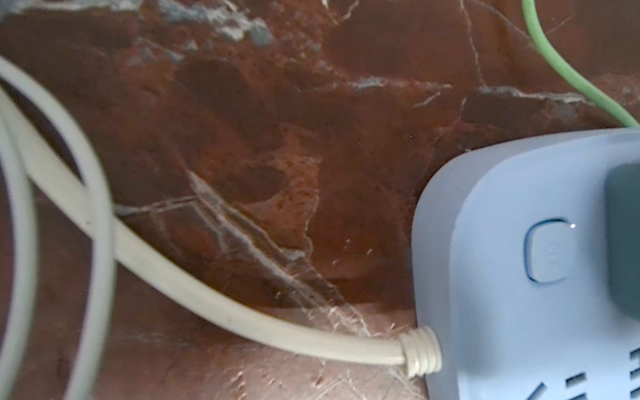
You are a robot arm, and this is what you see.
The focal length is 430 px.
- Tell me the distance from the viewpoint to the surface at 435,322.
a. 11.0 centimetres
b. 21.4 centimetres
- a
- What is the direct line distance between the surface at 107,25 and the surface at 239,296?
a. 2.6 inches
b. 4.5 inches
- a
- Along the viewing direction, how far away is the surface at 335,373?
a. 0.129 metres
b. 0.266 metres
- a
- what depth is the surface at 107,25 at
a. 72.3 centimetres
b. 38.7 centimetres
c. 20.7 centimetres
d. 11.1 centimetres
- d
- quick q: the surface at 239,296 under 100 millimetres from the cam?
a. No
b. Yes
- a
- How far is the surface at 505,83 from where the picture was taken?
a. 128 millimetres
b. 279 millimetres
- a
